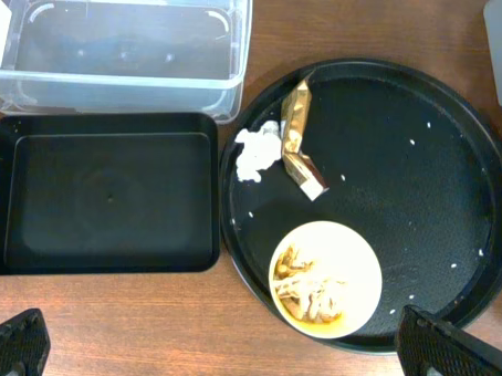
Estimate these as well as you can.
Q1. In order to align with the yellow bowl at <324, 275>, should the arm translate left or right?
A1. Should be right.

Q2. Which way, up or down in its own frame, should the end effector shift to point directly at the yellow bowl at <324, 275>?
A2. For pointing at the yellow bowl at <324, 275>, the required vertical shift in the end effector's frame is down.

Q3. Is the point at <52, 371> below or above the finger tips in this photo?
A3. In the photo, the point at <52, 371> is below the finger tips.

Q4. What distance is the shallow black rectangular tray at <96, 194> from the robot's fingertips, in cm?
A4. My estimate: 38.5 cm.

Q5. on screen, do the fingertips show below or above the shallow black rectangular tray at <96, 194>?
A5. In the camera image, the fingertips are below the shallow black rectangular tray at <96, 194>.

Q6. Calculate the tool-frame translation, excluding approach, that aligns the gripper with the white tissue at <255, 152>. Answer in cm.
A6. To center the white tissue at <255, 152> on the tool axis, the gripper moves 3.7 cm to the right and 6.7 cm down.

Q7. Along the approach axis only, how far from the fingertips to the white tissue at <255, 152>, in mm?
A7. Still 347 mm.

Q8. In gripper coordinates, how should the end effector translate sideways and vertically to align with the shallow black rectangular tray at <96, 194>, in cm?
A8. The gripper should go 15.9 cm to the left and 11.6 cm down.

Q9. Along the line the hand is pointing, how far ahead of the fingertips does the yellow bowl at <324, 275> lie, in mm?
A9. It's 263 mm.

